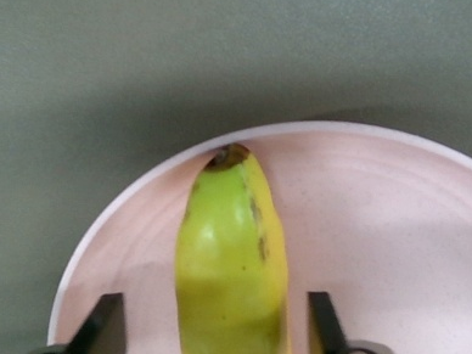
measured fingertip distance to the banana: 1.0 inches
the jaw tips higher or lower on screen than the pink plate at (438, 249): lower
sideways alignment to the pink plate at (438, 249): 3.1 inches to the right
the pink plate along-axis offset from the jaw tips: 0.2 inches
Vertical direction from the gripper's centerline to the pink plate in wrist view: up
